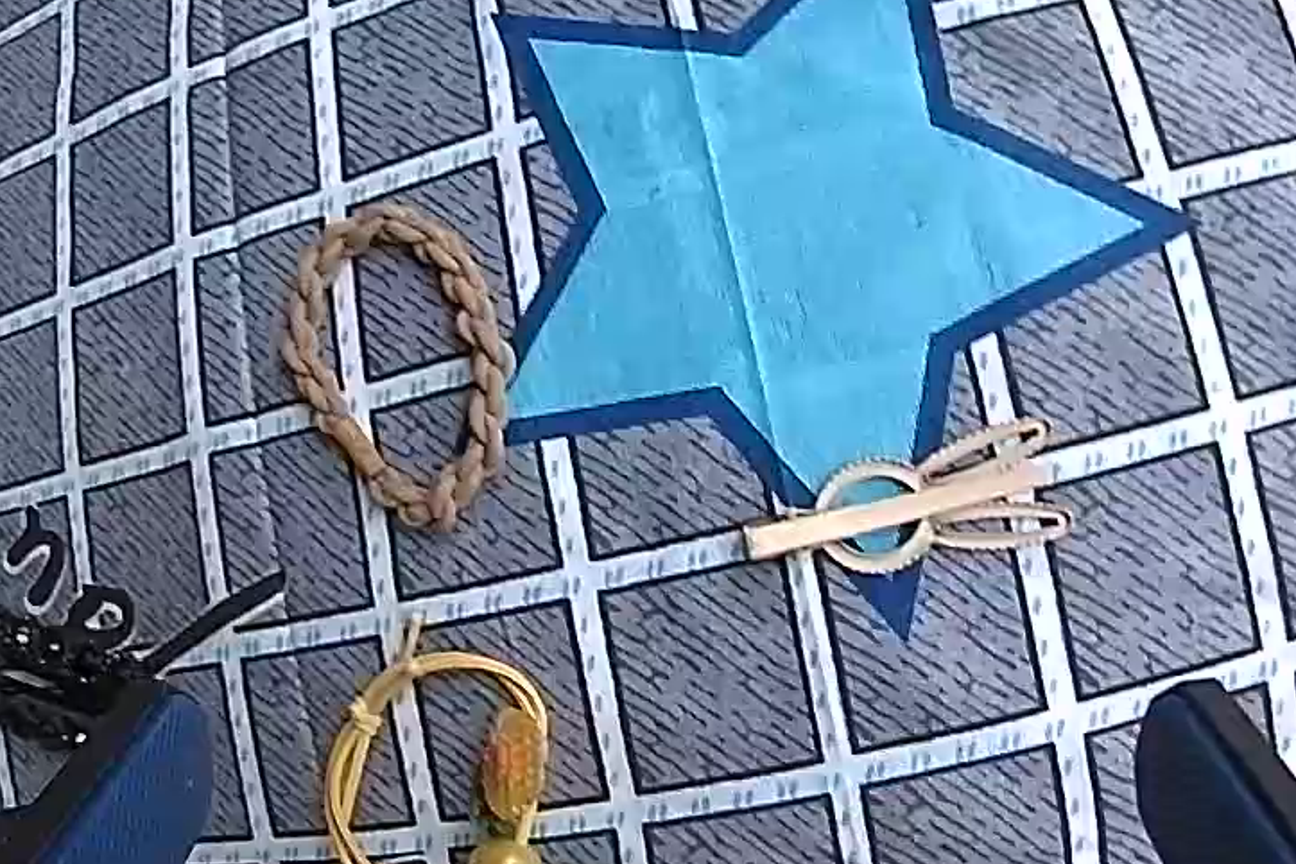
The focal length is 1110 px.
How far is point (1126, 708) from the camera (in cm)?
17.2
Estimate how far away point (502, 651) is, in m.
0.199
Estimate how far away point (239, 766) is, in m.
0.208
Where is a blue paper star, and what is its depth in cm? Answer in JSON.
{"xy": [793, 235], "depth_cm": 19.8}
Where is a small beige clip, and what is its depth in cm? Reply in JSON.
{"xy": [972, 495], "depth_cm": 18.3}
